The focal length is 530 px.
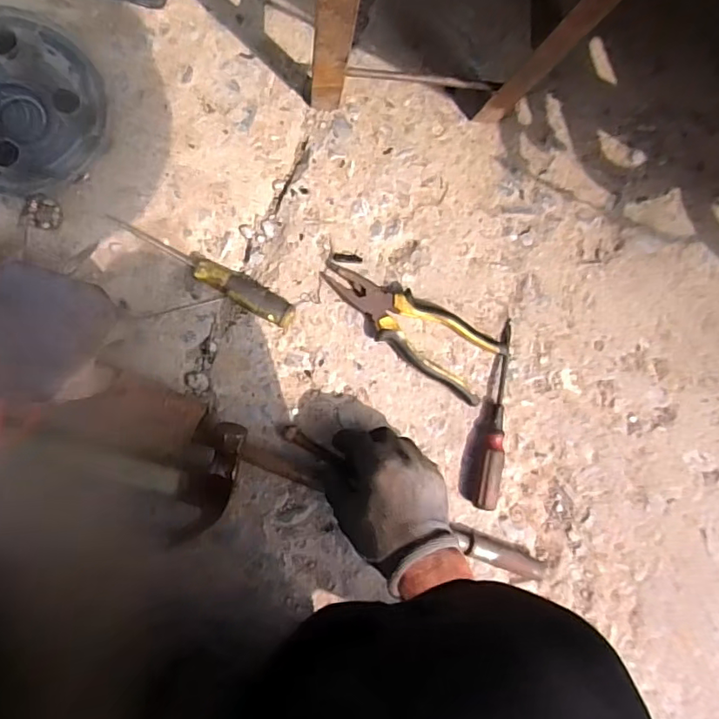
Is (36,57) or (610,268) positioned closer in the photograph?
(36,57)

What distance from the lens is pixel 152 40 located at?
517 millimetres

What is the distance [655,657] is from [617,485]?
20.3 centimetres

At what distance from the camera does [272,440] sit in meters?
0.535

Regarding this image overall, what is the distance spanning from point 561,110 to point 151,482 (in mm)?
576

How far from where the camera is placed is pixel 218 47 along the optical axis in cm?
52.6

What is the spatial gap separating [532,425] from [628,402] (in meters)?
0.117

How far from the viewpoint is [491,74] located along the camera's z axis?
56.8 centimetres

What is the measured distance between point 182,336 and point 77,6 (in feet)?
1.097

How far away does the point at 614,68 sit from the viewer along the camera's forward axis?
0.585m

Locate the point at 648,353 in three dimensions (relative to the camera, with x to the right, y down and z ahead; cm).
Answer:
(32.9, -0.7, 59.6)

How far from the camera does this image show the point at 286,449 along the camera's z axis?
21.12 inches

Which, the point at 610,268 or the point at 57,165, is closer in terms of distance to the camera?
the point at 57,165

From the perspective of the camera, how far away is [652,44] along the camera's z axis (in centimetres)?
57.6

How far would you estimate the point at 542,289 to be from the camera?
0.576 m

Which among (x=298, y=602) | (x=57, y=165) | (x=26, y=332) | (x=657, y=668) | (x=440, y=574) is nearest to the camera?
(x=26, y=332)

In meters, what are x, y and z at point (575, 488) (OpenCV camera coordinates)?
(0.240, 0.143, 0.586)

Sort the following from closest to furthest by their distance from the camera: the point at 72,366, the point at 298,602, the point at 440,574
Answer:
the point at 72,366, the point at 440,574, the point at 298,602

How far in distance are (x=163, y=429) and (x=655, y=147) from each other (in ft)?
2.003

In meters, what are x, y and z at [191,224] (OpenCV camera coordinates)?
(-0.166, -0.134, 0.522)

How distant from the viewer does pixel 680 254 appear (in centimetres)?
59.1

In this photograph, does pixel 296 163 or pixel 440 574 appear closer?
pixel 440 574

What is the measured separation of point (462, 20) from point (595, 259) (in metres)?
0.301
